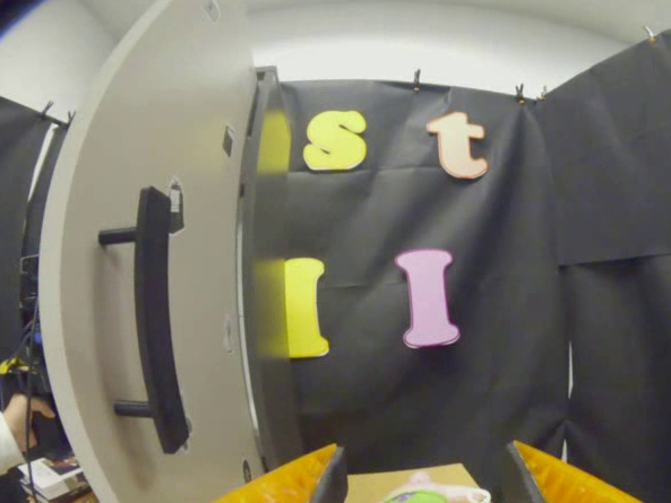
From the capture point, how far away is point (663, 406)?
1.581 feet

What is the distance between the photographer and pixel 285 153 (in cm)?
79.3

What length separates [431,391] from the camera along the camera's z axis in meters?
0.90

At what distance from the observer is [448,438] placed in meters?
0.86

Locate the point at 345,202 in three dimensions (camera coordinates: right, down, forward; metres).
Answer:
(0.025, -0.161, 1.049)

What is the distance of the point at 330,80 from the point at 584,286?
1112 mm

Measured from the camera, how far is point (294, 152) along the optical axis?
3.597ft

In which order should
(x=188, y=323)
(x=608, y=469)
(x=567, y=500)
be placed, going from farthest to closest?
1. (x=608, y=469)
2. (x=188, y=323)
3. (x=567, y=500)

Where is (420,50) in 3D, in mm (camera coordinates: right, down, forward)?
(256, -893, 1172)

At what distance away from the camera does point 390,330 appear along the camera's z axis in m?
0.94

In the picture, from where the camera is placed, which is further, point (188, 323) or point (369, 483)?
point (369, 483)

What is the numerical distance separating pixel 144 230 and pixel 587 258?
0.98 m

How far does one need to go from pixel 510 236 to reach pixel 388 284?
0.39m

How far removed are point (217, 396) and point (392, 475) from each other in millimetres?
659

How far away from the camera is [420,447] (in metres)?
0.86

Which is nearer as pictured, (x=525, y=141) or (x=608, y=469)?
(x=608, y=469)

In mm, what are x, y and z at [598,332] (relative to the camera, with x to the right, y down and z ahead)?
(671, 220, 733)

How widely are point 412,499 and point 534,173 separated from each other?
3.436 feet

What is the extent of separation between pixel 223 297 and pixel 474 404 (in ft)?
2.70

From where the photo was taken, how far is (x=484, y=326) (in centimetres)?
93.2

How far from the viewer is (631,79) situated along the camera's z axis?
0.60 m

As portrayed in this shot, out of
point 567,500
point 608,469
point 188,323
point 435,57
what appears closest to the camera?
point 567,500

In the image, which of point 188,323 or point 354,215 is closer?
point 188,323
